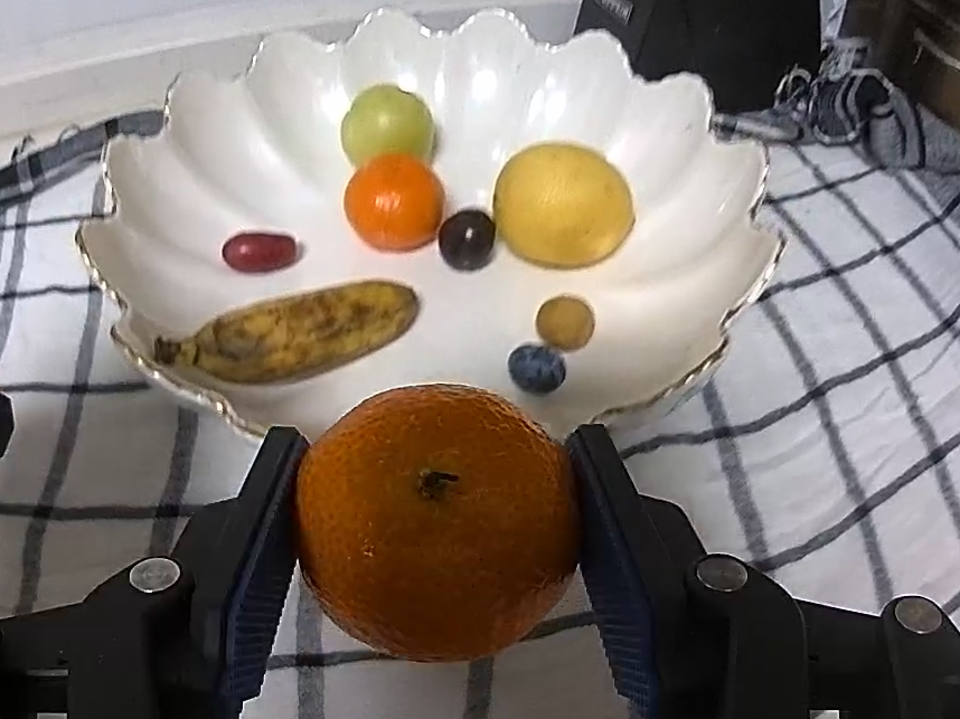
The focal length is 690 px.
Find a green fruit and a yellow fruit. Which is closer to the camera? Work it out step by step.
Green fruit: at (385, 126), depth ≈ 34.0 cm
Yellow fruit: at (564, 208), depth ≈ 28.2 cm
Compare the depths: 28.2 < 34.0
Closer to the camera: yellow fruit
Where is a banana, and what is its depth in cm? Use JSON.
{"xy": [303, 330], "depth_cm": 24.7}
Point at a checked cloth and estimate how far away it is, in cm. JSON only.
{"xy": [873, 387], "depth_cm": 26.4}
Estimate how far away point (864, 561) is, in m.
0.204
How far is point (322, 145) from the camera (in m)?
0.369
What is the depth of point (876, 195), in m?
0.365
